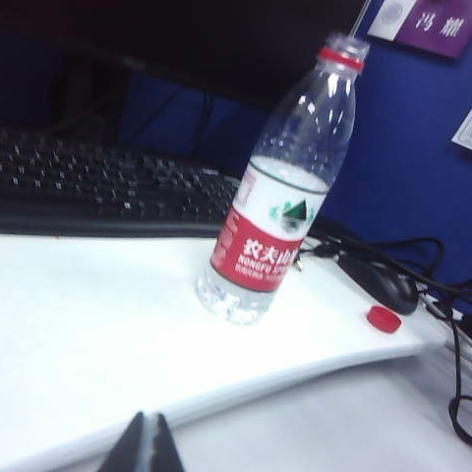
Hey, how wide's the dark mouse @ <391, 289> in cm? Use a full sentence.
The dark mouse @ <391, 289> has a width of 4.0 centimeters.
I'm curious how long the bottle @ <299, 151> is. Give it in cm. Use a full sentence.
The real-world length of the bottle @ <299, 151> comes to approximately 22.3 centimeters.
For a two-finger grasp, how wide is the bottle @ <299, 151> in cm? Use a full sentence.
The bottle @ <299, 151> is roughly 6.0 centimeters across.
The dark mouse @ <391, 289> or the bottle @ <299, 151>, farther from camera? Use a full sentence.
Out of the dark mouse @ <391, 289> and the bottle @ <299, 151>, the one further from the camera is the dark mouse.
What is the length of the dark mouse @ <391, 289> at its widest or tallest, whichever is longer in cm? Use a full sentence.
The longest measurement of the dark mouse @ <391, 289> is around 11.1 centimeters.
